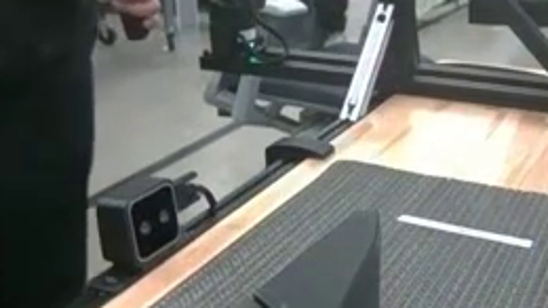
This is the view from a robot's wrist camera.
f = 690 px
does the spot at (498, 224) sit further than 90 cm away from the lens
Nope
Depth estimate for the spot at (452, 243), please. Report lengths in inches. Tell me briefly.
The camera is separated from the spot at (452, 243) by 19.0 in.
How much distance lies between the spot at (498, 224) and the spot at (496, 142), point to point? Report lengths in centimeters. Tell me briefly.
From the spot at (498, 224) to the spot at (496, 142) it is 18.0 cm.
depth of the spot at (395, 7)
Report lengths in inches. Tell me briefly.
The spot at (395, 7) has a depth from the camera of 31.2 in.
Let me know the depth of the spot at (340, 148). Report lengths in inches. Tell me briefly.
From the lens, the spot at (340, 148) is about 26.3 in away.
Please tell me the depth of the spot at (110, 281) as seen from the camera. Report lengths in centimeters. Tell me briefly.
The spot at (110, 281) sits 46.7 cm from the camera.
